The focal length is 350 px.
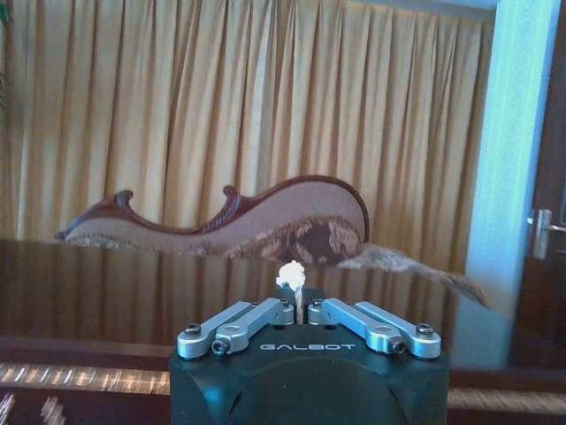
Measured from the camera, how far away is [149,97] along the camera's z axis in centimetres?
233.3

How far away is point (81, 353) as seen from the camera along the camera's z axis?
0.315m

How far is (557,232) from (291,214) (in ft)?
4.196

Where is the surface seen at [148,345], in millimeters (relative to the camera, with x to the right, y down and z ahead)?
(-127, 128, 335)

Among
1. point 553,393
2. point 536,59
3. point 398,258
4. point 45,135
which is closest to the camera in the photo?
point 553,393

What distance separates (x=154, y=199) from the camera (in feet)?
7.711

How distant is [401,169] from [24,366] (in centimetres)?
254.6

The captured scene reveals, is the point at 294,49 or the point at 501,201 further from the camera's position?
the point at 294,49

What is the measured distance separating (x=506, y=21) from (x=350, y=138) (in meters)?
1.113

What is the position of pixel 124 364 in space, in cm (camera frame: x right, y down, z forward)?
(-14.3, 13.9, 31.8)

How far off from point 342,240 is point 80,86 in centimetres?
199.0

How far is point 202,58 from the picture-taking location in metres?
2.352

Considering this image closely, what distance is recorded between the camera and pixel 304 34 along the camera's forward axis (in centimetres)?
240.3

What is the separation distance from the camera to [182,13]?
2312 millimetres

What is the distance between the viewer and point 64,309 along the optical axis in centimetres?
39.7

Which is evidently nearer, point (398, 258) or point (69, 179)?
point (398, 258)

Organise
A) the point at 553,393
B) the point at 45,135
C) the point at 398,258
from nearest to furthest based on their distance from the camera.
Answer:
the point at 553,393 → the point at 398,258 → the point at 45,135

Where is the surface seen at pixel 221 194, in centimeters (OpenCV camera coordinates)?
(-39.2, -13.9, 237.6)

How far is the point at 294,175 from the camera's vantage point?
8.027ft

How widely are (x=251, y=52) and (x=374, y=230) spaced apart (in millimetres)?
1526

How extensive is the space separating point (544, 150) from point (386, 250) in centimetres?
88.5

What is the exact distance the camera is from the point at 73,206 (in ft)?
7.691

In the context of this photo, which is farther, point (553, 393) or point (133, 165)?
point (133, 165)
